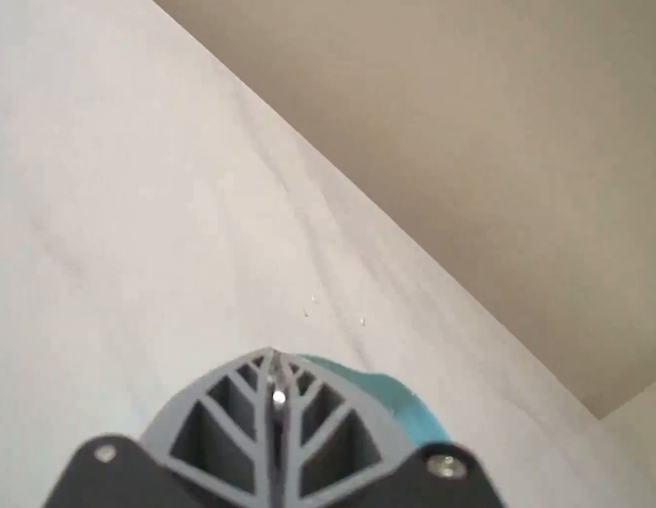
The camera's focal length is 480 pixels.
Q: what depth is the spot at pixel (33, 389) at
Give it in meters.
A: 0.170
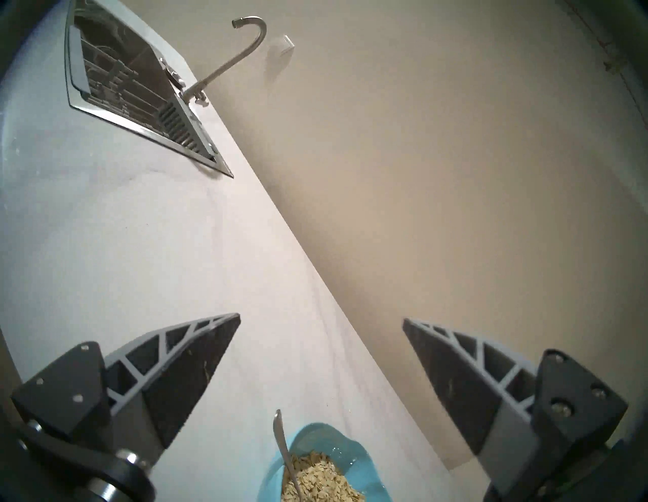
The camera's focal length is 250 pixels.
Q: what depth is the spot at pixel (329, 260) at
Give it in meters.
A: 1.031
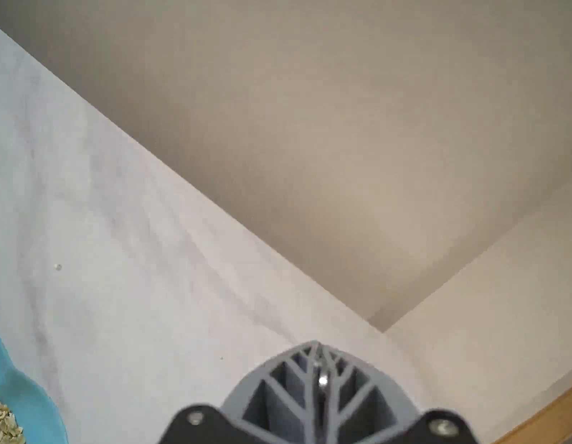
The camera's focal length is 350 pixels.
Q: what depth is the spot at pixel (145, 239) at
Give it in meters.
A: 0.535
